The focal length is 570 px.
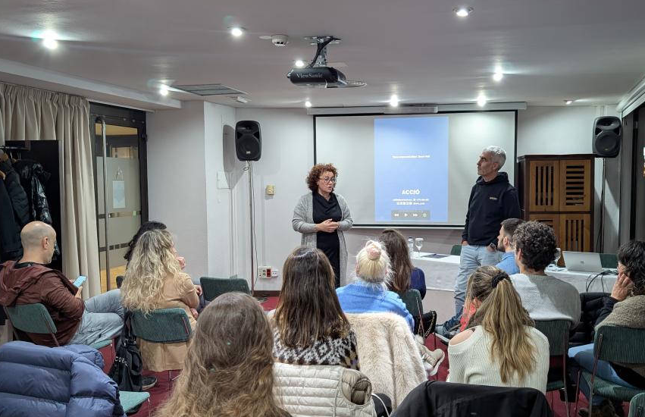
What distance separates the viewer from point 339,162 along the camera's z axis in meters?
7.91

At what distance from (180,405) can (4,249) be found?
4.09 m

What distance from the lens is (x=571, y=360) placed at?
3.02 meters

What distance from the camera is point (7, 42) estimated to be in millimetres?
3948

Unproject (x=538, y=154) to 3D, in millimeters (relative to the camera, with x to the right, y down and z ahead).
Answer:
(2919, -732, 7551)

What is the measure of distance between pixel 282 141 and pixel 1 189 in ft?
13.0

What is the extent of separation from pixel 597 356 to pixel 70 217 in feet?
16.4

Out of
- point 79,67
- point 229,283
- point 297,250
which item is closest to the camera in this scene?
point 297,250

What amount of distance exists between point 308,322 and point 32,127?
450cm

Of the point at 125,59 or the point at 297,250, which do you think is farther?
the point at 125,59

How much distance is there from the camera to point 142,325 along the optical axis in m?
3.55

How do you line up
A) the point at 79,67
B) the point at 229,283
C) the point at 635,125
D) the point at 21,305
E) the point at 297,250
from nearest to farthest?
1. the point at 297,250
2. the point at 21,305
3. the point at 229,283
4. the point at 79,67
5. the point at 635,125

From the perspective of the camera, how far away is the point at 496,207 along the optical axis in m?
4.87

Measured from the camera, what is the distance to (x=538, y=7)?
3.10 metres

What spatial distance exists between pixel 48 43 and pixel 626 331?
392cm

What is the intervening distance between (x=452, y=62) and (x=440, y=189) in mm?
3125

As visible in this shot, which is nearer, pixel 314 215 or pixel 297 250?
pixel 297 250

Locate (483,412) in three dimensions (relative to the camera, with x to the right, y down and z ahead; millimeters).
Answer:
(533, 671, 1844)

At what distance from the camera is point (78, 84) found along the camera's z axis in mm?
5496

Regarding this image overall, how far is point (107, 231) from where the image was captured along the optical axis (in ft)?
22.1

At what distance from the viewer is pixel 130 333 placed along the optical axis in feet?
12.0

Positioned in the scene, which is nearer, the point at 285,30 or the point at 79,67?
the point at 285,30

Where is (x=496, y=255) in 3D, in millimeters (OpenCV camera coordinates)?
(1470, 399, 4720)
